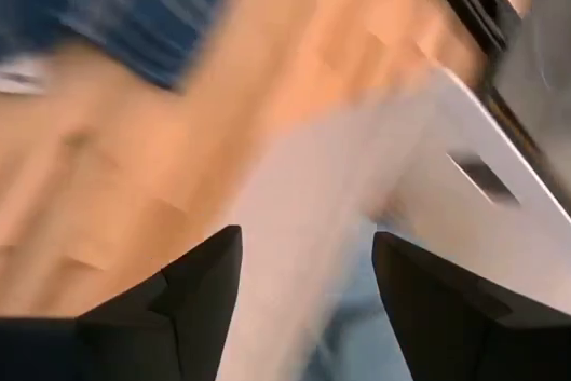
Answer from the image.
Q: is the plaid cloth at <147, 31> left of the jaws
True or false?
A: true
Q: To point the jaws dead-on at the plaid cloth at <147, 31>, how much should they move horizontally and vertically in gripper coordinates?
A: 12.9cm to the left, then 8.6cm up
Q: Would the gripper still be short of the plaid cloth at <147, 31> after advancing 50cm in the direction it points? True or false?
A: false
